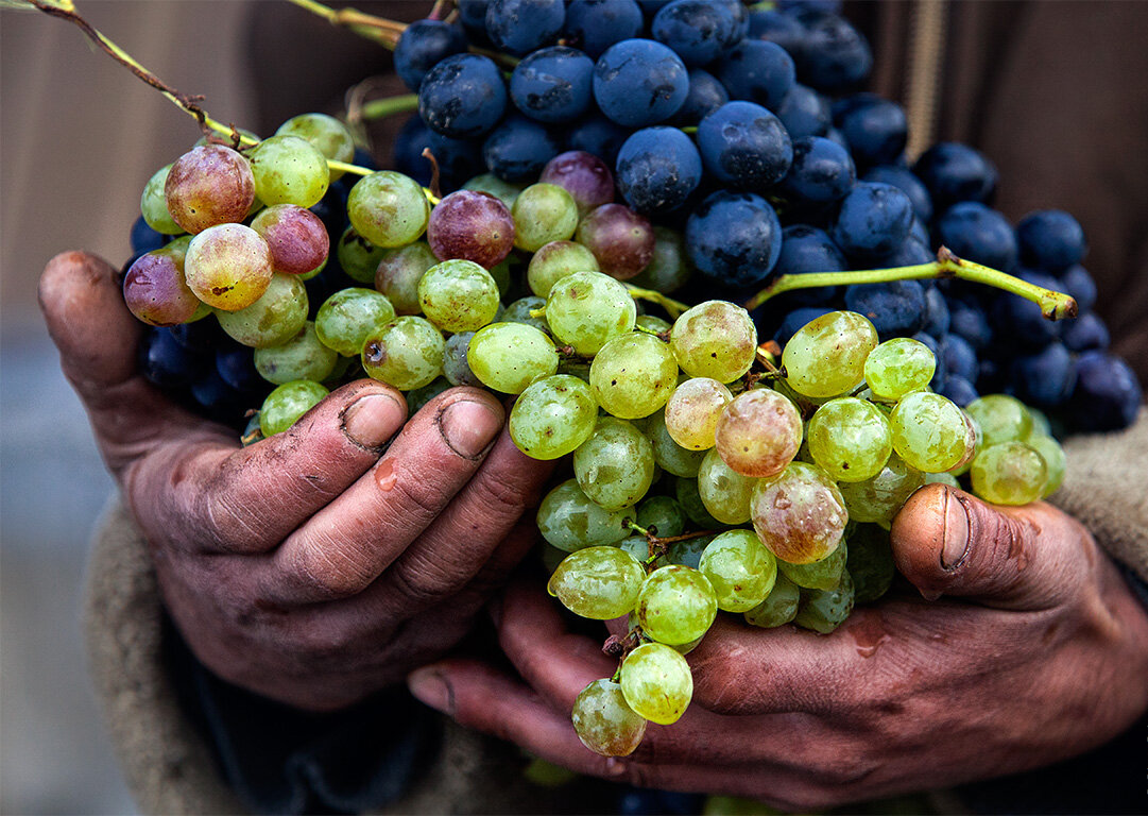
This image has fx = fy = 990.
Depth reading at the green grape at <597, 581>, in meters?
Answer: The green grape at <597, 581> sits about 0.174m away.
Depth reading at the green stem at <925, 272>, in meters?
Answer: The green stem at <925, 272> sits about 0.206m away.
Depth reading at point <969, 697>, in meters?
Answer: Point <969, 697> sits about 0.225m away.
Depth reading at the dark blue grape at <744, 146>, in meters?
Answer: The dark blue grape at <744, 146> sits about 0.201m away.
Depth reading at point <525, 638>, in meters?
Answer: Point <525, 638> sits about 0.220m away.
Depth reading at point <515, 96>, in meters?
Answer: Point <515, 96> sits about 0.212m away.
Find the real distance, not the image one, between the green grape at <597, 581> and the green stem at <925, 272>. Report lengths in meters.
Answer: I get 0.096m.
